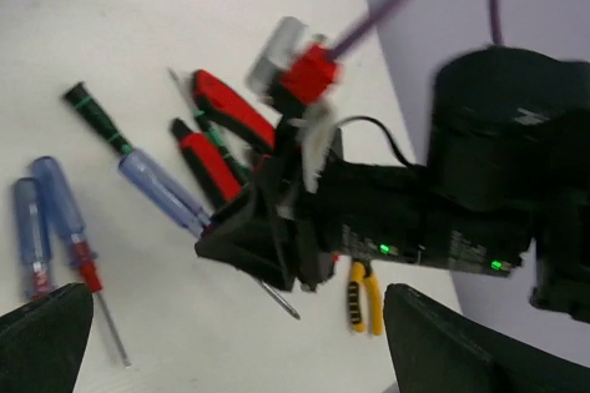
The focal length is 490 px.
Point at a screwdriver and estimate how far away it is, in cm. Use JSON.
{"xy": [59, 198], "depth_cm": 34.5}
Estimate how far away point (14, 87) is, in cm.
35.0
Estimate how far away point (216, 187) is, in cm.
44.6
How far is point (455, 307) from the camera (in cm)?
78.6
